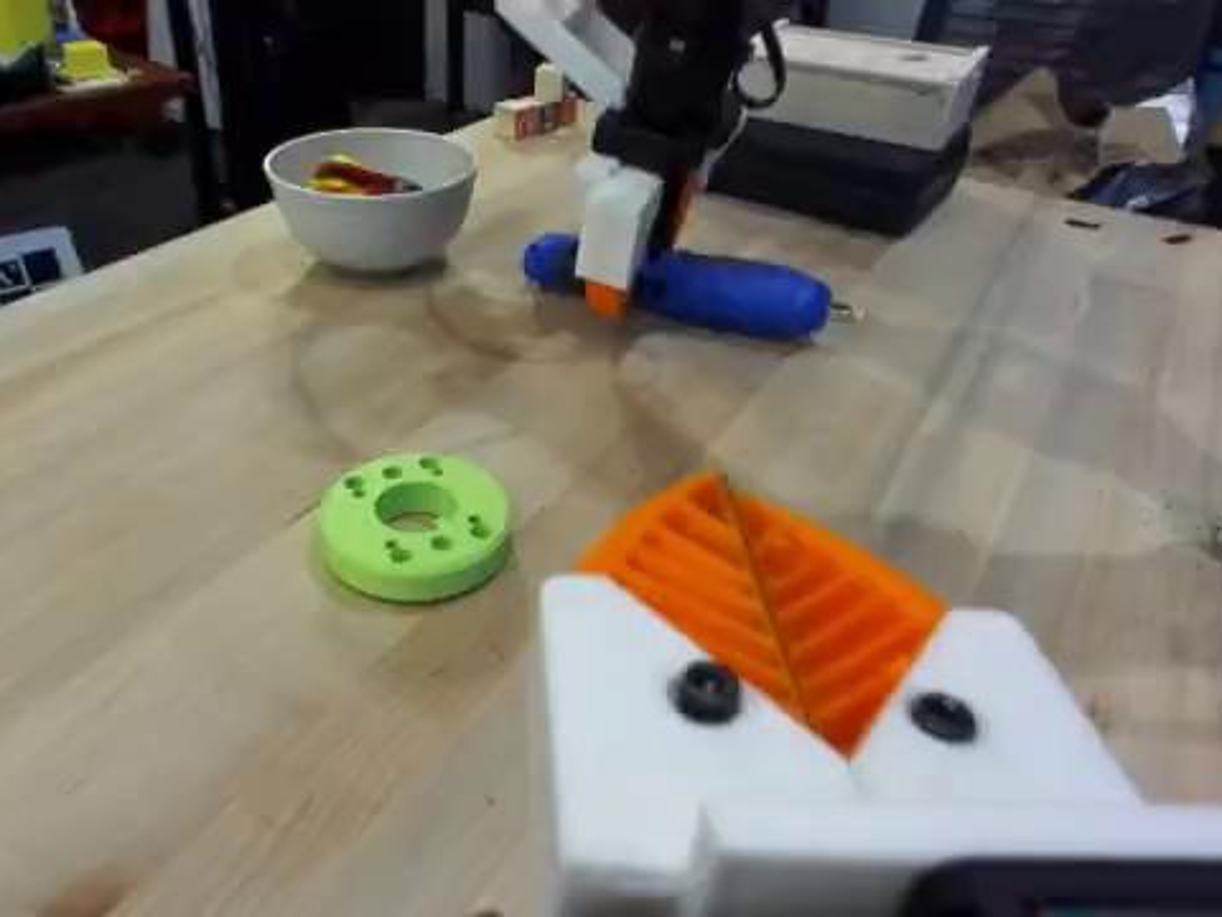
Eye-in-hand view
I'd like to know the width of the green disc. Measure in m. Use a full sentence.
The real width of the green disc is roughly 0.083 metres.
Need depth of the green disc from the camera. Measure in m. Use a full sentence.
The green disc sits 0.447 metres from the camera.
